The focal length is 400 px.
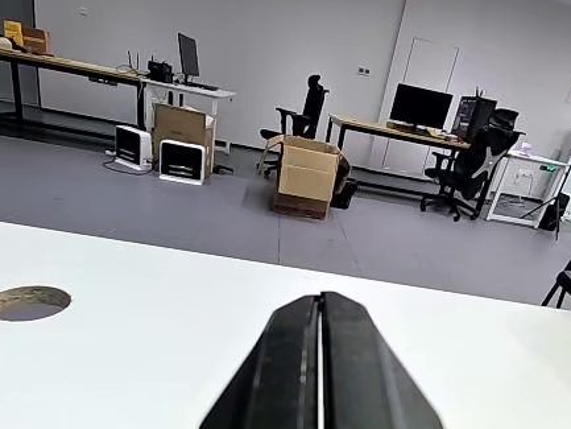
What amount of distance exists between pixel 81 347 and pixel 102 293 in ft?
0.198

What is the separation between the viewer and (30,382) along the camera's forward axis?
23.2 cm

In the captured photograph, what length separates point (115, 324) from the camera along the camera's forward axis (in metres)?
0.285

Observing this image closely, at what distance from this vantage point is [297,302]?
8.6cm

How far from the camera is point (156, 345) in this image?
271 mm

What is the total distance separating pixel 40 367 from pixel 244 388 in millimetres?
232

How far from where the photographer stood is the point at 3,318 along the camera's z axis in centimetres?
28.3

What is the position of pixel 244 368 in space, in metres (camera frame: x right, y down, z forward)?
(-0.007, 0.026, 0.067)

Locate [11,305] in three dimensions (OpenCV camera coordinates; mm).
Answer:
(-188, 64, 297)

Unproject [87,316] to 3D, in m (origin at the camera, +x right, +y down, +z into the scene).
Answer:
(-0.135, 0.071, 0.290)

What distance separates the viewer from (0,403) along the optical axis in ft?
0.706

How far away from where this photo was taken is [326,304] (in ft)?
0.273

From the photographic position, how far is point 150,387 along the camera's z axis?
9.31 inches

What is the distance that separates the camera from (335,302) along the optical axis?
83 mm
